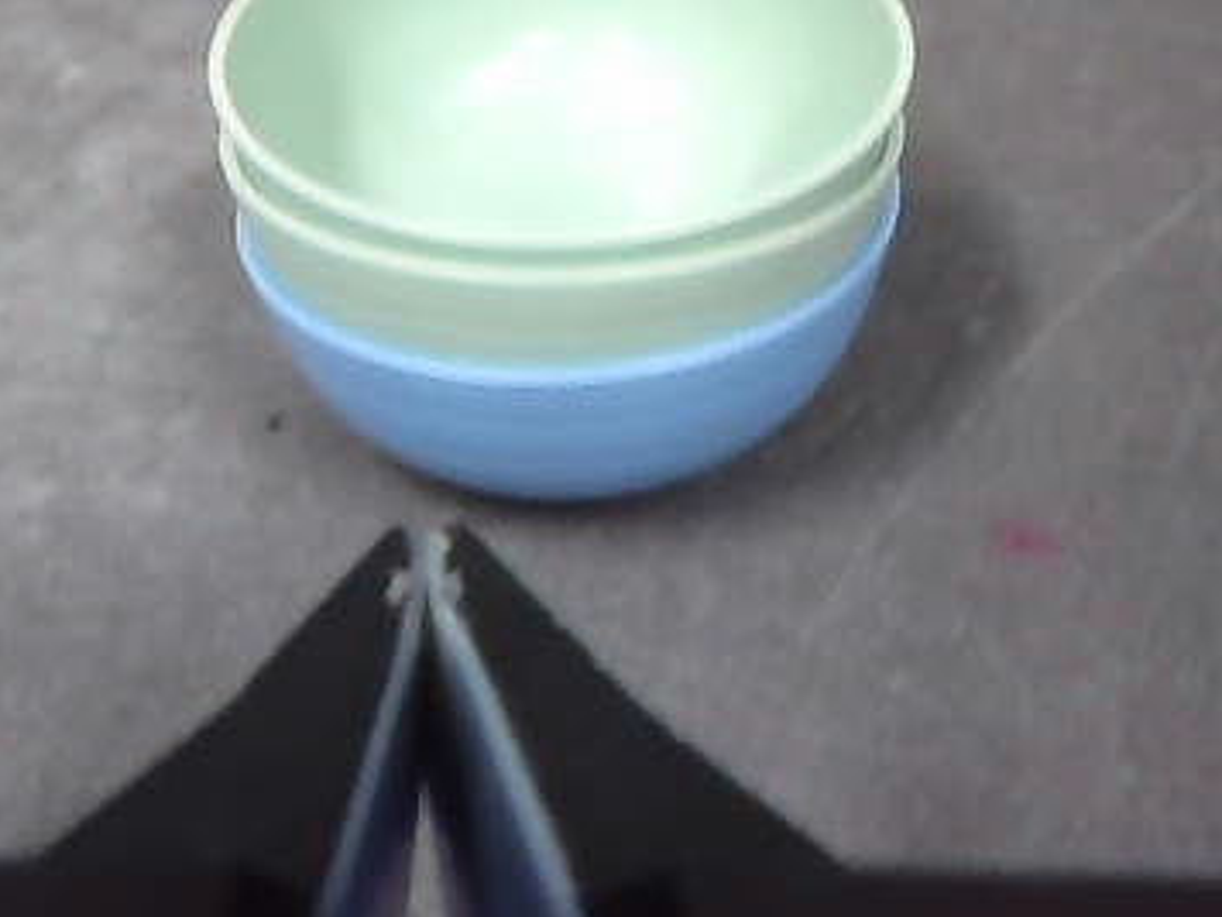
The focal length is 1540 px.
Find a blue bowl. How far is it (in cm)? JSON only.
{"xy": [643, 424], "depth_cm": 27.4}
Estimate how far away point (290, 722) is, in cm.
9.4
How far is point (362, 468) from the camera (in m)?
0.335
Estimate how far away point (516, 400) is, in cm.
26.9
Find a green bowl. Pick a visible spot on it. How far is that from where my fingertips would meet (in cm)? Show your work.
Where the fingertips would meet: at (427, 565), depth ≈ 13.4 cm
Green bowl: at (506, 66), depth ≈ 35.8 cm
Forward = object depth - fingertip depth = 35.8 - 13.4 = 22.4 cm
Right of the fingertips ≈ 1.8 cm
Down from the fingertips ≈ -7.2 cm
Distance = √(forward² + right² + down²) = √(22.4² + 1.8² + (-7.2)²) = 23.6 cm
